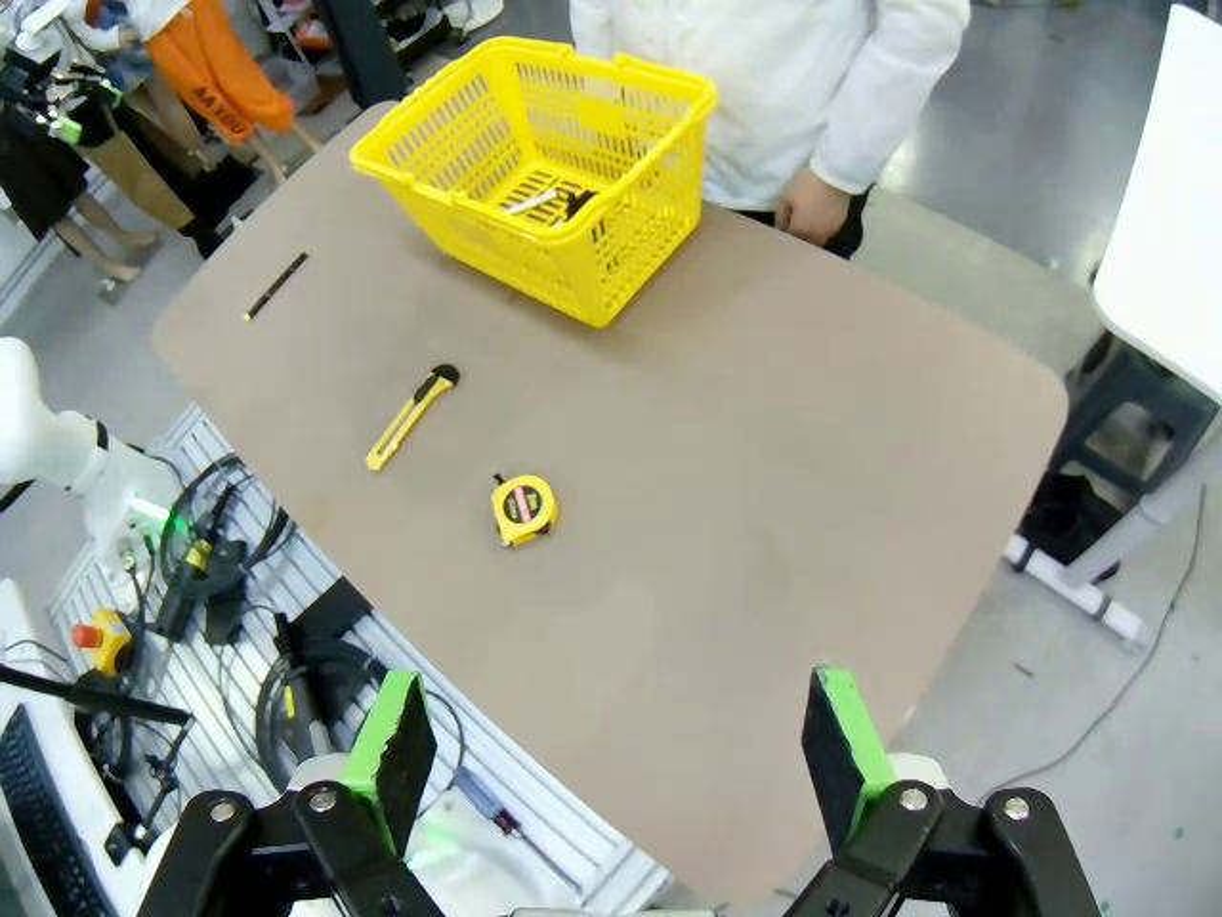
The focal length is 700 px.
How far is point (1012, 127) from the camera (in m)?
1.980
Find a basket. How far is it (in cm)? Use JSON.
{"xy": [545, 163], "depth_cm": 86.7}
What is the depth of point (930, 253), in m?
1.812
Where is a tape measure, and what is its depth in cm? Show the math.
Pixel: (524, 501)
Edges: (525, 476), (525, 543)
Apparent span = 543 - 476 = 67 px
Physical span ≈ 6.4 cm
Depth = focal length * physical span / apparent span = 700 * 6.4 / 67 = 66.9 cm
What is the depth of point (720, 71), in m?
0.721
